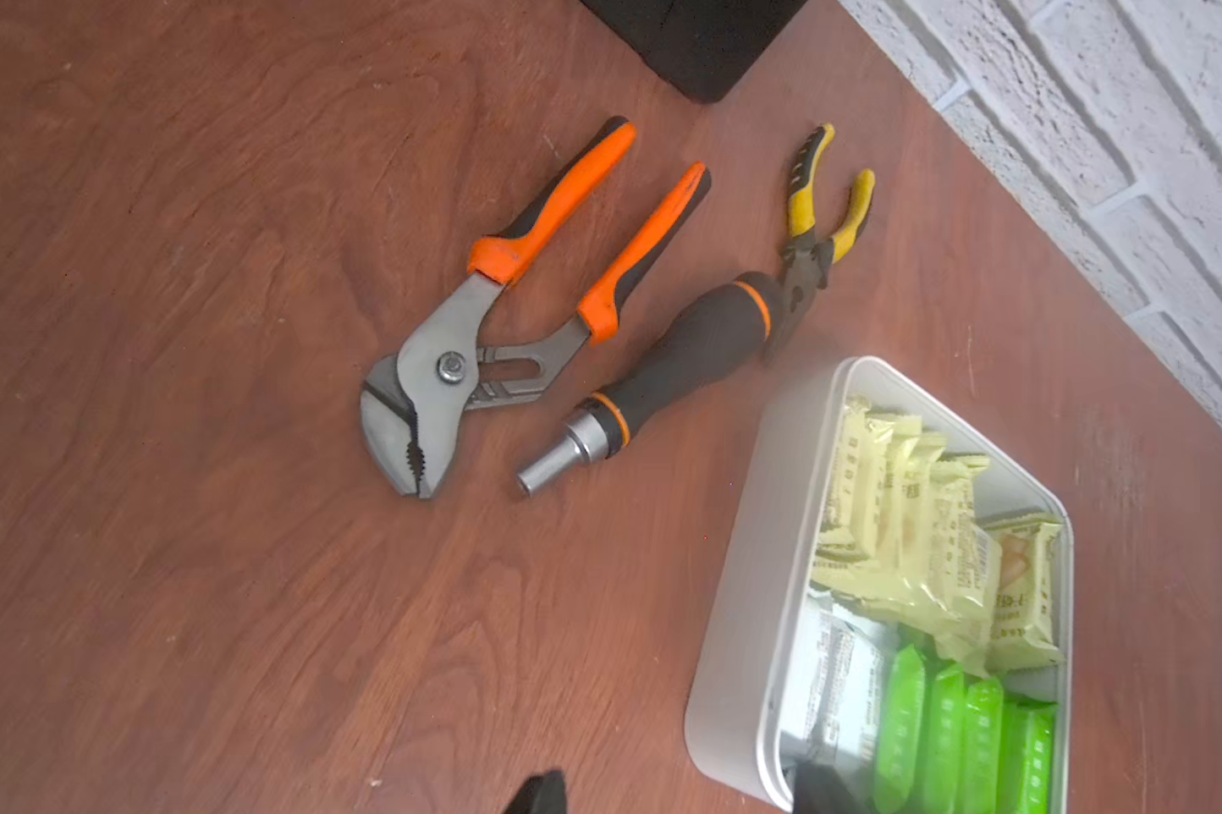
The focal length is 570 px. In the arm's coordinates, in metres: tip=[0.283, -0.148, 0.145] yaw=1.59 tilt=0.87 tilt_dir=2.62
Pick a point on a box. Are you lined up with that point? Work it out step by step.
Box: at (744, 609)
Going straight down, the gripper lands at: (494, 691)
Error right in the image: about 0.095 m
Error up in the image: about 0.027 m
Image right, in the arm's axes = (cos(yaw), sin(yaw)) = (cos(1.59), sin(1.59)) = (-0.019, 1.000)
Image up, in the arm's axes = (-sin(yaw), cos(yaw)) = (-1.000, -0.019)
Move = error right * image right + error up * image up = 0.095 * (-0.019, 1.000) + 0.027 * (-1.000, -0.019) = (-0.029, 0.094) m
New position = tip + move = (0.283, -0.148) + (-0.029, 0.094) = (0.254, -0.054) m
Distance to move = sqrt((-0.029)^2 + 0.094^2) = 0.098 m
Lined up (within 0.02 m)? 0.098 >= 0.02, so no
